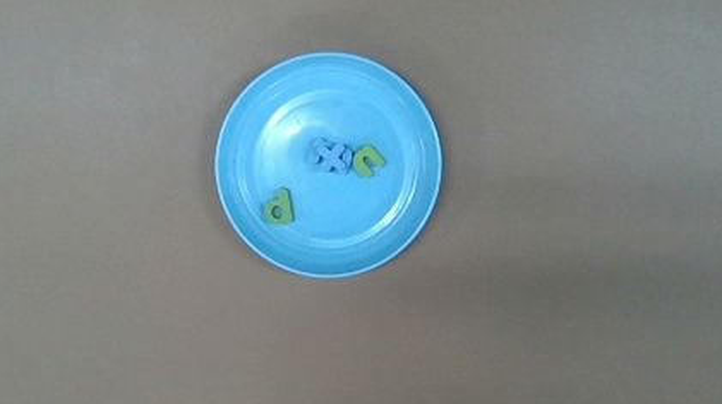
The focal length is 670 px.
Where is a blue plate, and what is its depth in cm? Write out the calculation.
Pixel: (328, 151)
Edges: (216, 165), (441, 165)
Size in pixels = 441 - 216 = 225 px
Actual size ≈ 19.9 cm
Depth = focal length * actual size / size in pixels = 670 * 19.9 / 225 = 59.3 cm
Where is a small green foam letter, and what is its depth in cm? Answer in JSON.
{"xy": [278, 207], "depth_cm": 61.1}
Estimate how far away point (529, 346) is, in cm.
62.0
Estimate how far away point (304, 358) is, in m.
0.635
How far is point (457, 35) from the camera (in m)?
0.588
